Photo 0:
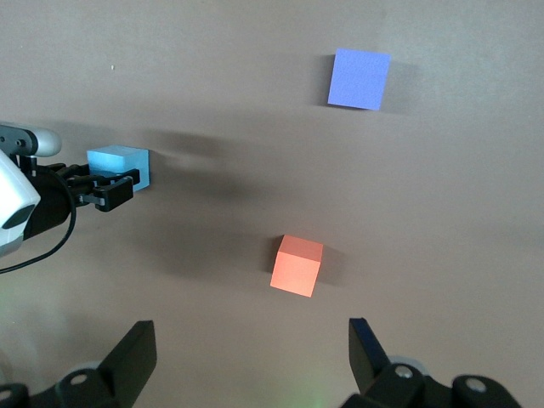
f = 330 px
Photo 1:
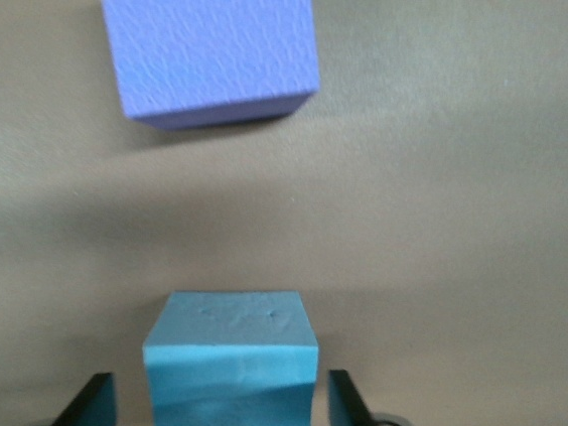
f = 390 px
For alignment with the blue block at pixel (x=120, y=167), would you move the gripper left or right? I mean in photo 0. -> I'm going with left.
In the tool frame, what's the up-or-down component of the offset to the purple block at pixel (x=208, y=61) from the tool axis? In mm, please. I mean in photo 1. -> 118 millimetres up relative to the gripper axis.
